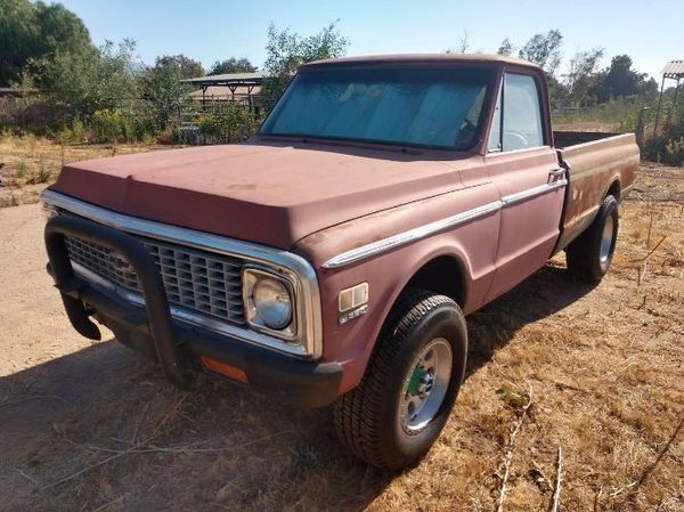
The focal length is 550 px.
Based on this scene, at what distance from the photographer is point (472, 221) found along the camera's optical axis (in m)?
2.78

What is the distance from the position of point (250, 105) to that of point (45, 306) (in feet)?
47.6

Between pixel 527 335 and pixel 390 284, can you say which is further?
pixel 527 335

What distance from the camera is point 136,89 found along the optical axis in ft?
68.6

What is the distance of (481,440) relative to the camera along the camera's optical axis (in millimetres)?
2852

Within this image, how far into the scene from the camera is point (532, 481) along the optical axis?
8.41ft

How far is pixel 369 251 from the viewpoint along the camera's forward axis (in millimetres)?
2066

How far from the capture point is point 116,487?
249 cm

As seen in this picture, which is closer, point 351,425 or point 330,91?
point 351,425

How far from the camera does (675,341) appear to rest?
13.1 feet

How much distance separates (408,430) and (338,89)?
2.13 meters

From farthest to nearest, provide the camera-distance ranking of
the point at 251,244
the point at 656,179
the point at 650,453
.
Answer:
the point at 656,179 > the point at 650,453 > the point at 251,244

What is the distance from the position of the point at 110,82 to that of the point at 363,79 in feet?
64.7

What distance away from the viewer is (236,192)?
213 centimetres

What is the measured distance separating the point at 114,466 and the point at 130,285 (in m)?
0.91

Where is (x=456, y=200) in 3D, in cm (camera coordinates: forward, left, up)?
(268, -56, 27)

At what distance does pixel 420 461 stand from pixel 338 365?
1024mm

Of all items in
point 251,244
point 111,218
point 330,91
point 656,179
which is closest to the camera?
point 251,244

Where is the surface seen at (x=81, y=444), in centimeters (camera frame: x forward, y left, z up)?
(278, 133, -96)

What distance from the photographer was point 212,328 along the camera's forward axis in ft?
7.06

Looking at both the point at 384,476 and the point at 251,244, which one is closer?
the point at 251,244

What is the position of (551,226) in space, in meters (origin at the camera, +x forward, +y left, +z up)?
(3.77, -1.44, 0.20)

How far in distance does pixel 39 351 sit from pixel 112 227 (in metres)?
1.90
